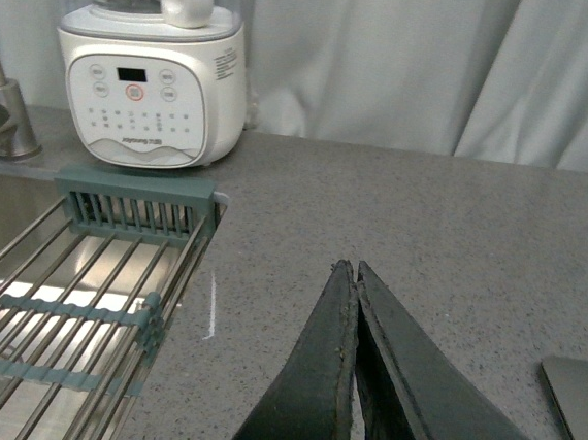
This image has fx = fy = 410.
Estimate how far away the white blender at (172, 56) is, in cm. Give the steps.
Real span ≈ 19.8 cm
Opposite edges: (64, 56), (243, 56)
Span in the image = 243 - 64 = 179 px
Distance from the camera = focal length * real span / span in the image = 410 * 19.8 / 179 = 45.4 cm
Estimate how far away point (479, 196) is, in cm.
54.7
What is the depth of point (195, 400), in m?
0.286
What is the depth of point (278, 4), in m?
0.569
